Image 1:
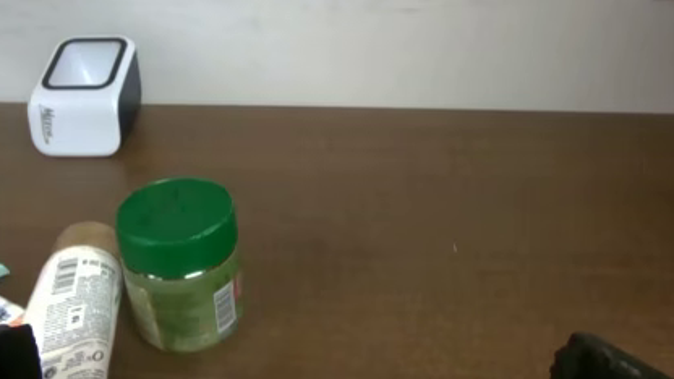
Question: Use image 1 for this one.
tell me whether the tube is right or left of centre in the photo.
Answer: left

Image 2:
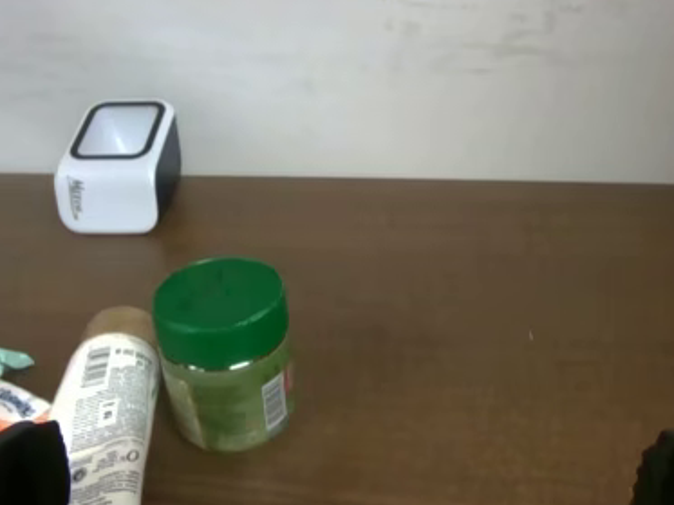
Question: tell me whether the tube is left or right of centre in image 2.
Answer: left

